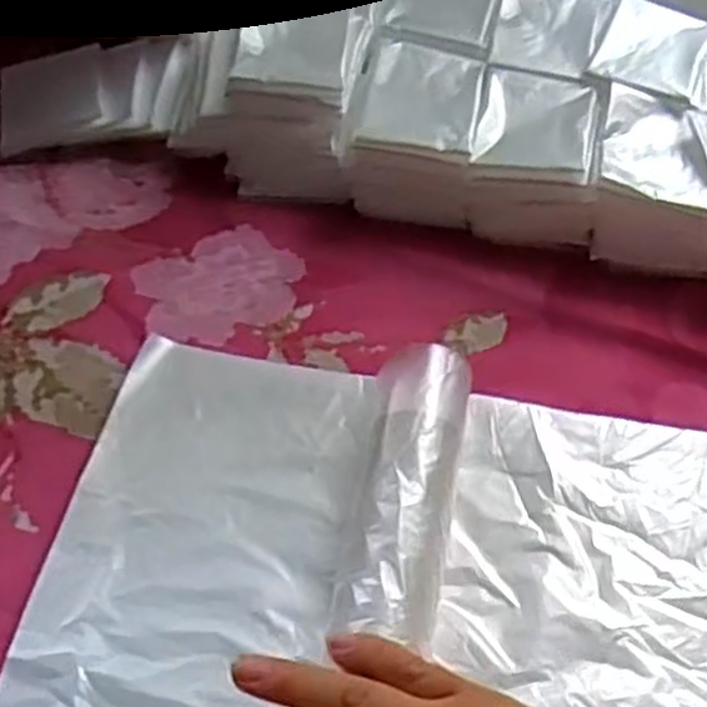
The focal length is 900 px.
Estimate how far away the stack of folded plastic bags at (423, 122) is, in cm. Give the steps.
Edges: (421, 44), (403, 221)
True size ≈ 10.2 cm
Size in pixels = √((421 − 403)² + (221 − 44)²) = 178 px
Depth = focal length × true size / size in pixels = 900 × 10.2 / 178 = 51.6 cm
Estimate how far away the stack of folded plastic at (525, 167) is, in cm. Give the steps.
Edges: (532, 74), (532, 244)
True size ≈ 9.7 cm
Size in pixels = 244 − 74 = 170 px
Depth = focal length × true size / size in pixels = 900 × 9.7 / 170 = 51.4 cm
